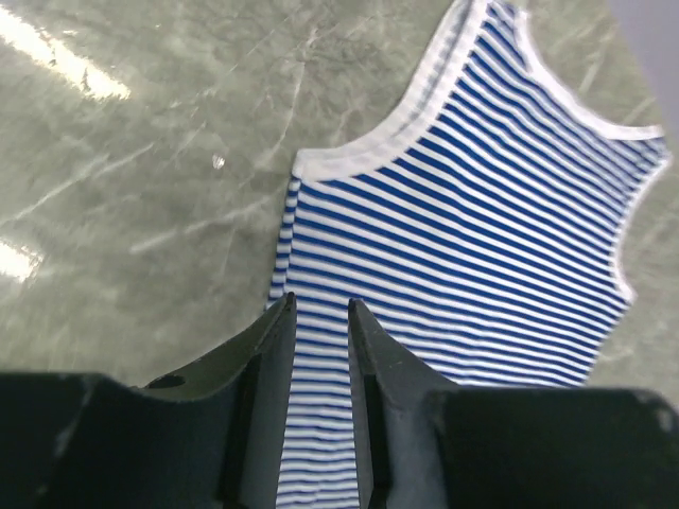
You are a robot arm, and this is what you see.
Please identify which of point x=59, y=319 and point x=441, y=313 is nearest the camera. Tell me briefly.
Point x=59, y=319, I think.
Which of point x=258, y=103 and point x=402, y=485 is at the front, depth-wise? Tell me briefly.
Should be point x=402, y=485.
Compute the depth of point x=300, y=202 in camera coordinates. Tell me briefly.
Somewhere near 26 cm.
